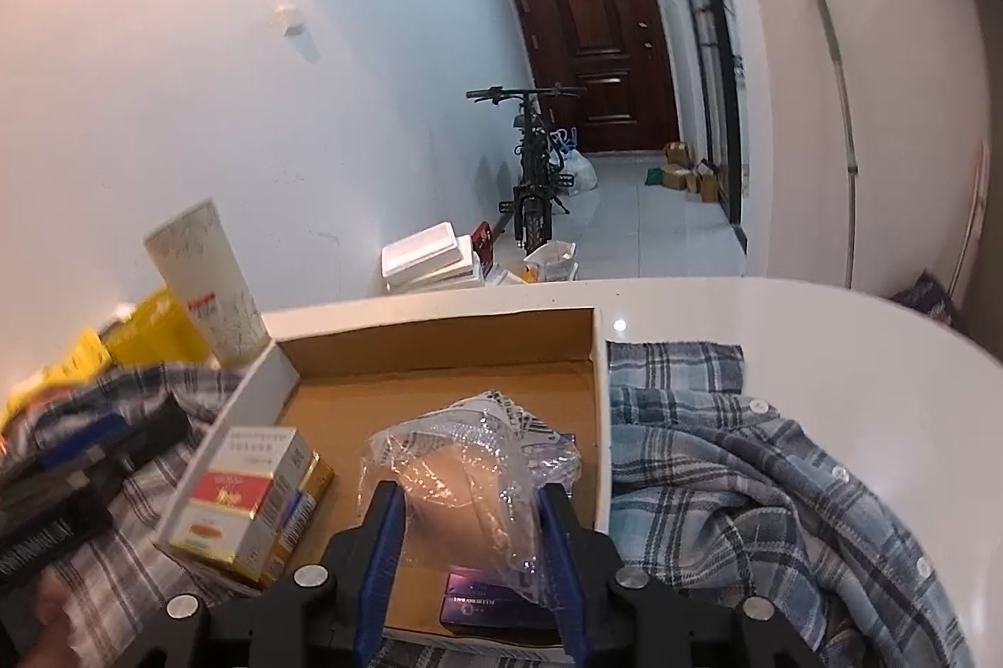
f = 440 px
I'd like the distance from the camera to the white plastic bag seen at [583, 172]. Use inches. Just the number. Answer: 101.0
